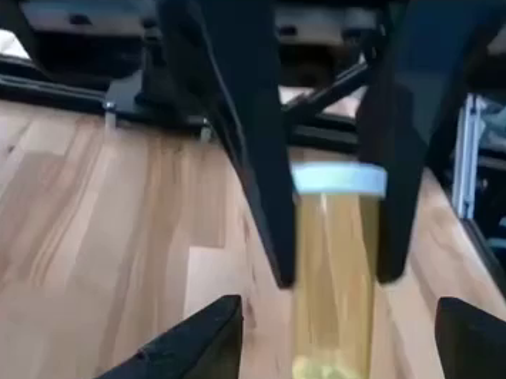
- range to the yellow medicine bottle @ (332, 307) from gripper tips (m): 0.01
